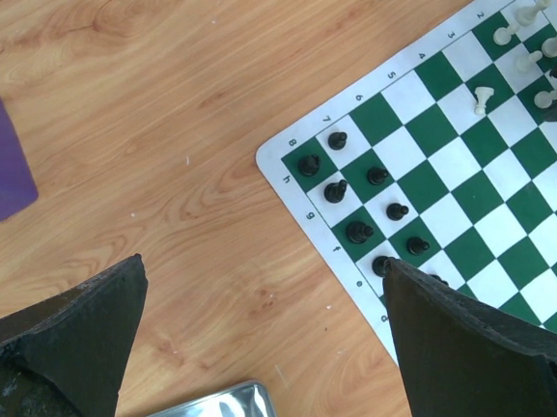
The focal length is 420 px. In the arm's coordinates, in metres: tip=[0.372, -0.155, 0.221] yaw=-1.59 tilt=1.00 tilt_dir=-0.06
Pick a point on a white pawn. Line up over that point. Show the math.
White pawn: at (526, 13)
Where the gripper would land: (247, 265)
Error right in the image ≈ 0.257 m
Error up in the image ≈ 0.240 m
Image right, in the arm's axes = (cos(yaw), sin(yaw)) = (cos(-1.59), sin(-1.59)) = (-0.019, -1.000)
Image up, in the arm's axes = (-sin(yaw), cos(yaw)) = (1.000, -0.019)
Move = error right · image right + error up · image up = 0.257 · (-0.019, -1.000) + 0.240 · (1.000, -0.019) = (0.235, -0.262) m
Target = tip + move = (0.372, -0.155) + (0.235, -0.262) = (0.607, -0.417) m
Distance to move = √(0.235² + (-0.262)²) = 0.352 m
Lined up before moving (within 0.02 m)? 0.352 ≥ 0.02, so no
